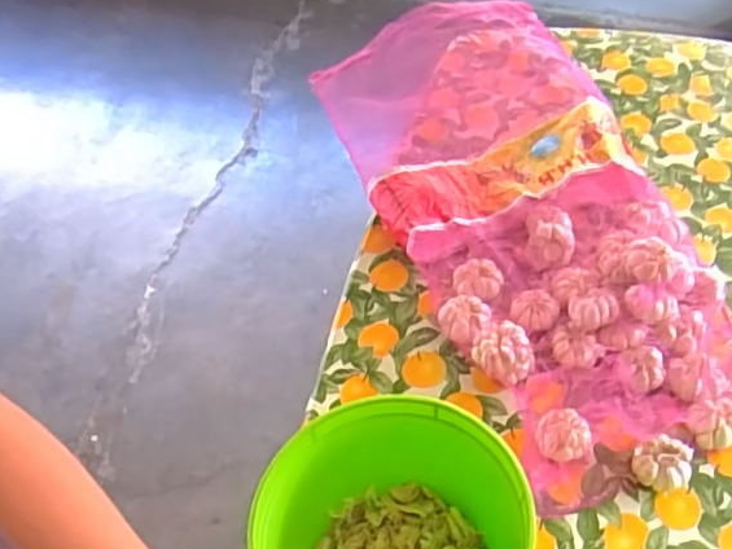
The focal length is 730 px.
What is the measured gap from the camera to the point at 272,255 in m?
1.833

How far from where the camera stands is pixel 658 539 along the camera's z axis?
0.659 metres

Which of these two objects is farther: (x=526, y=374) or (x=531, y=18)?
(x=531, y=18)

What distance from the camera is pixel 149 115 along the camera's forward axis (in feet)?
7.263

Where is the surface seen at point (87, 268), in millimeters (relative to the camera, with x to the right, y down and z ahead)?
(-661, -9, 1842)

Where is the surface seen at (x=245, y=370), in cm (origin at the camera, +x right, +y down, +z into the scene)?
(-26.5, 21.7, 165.1)

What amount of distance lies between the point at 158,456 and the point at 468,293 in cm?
95.3

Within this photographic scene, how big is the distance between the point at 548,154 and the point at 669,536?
19.02 inches

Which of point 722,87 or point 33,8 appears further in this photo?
point 33,8

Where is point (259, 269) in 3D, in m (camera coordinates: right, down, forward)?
(-0.252, -0.008, 1.803)

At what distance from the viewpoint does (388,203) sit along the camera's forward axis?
91.8cm

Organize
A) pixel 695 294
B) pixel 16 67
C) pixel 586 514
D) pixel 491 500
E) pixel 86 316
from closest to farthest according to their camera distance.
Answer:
pixel 491 500
pixel 586 514
pixel 695 294
pixel 86 316
pixel 16 67

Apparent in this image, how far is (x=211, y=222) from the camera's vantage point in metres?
1.899

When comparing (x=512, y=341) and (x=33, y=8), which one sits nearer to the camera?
(x=512, y=341)

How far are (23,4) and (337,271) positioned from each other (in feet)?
5.126

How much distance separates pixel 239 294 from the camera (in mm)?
1772

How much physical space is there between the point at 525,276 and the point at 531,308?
0.058 meters

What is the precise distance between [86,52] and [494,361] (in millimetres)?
2127

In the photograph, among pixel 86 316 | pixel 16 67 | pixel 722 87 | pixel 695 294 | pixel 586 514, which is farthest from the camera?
pixel 16 67

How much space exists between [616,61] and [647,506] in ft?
2.447

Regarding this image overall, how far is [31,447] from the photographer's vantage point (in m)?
0.410

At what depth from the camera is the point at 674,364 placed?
749 millimetres

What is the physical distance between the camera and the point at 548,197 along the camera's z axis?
899 millimetres
